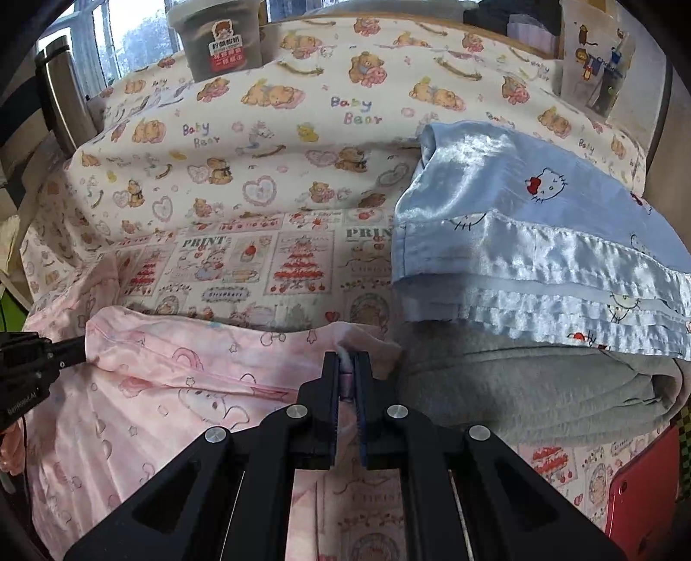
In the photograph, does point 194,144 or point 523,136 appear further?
point 194,144

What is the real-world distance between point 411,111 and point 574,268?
0.16m

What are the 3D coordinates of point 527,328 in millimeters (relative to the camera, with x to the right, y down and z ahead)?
(90, 18, 109)

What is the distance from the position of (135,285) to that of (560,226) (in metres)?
0.36

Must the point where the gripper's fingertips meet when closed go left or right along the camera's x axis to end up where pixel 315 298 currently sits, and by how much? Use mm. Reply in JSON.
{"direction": "left", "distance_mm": 23}

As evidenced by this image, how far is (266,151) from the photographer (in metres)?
0.20

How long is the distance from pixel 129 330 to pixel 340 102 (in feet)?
0.81

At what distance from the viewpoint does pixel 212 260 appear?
227 millimetres

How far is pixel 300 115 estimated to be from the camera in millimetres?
165

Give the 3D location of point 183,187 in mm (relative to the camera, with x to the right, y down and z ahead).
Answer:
(-177, -113, 235)

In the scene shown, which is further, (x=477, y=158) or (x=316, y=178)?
(x=316, y=178)

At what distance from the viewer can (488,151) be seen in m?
0.14

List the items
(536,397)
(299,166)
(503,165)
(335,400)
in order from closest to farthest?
(335,400) < (536,397) < (503,165) < (299,166)

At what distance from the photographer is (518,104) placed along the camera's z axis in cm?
15.4

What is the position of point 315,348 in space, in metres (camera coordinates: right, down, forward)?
(-0.018, 0.033, 0.152)

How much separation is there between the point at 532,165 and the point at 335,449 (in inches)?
7.67

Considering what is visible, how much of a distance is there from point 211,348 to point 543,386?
0.671 ft

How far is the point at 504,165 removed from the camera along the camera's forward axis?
134 mm

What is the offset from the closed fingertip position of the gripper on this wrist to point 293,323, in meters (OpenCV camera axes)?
(-0.039, -0.014, 0.057)

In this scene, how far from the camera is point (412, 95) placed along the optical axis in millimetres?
163

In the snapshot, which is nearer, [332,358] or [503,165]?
[332,358]

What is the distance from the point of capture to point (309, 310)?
0.19 metres

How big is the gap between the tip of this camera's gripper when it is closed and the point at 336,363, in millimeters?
25

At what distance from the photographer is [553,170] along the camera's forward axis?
125 millimetres

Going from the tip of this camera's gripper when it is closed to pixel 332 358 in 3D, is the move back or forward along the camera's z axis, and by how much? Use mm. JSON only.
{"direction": "back", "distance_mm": 21}

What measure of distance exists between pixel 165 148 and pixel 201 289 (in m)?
0.14

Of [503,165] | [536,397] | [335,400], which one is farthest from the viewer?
[503,165]
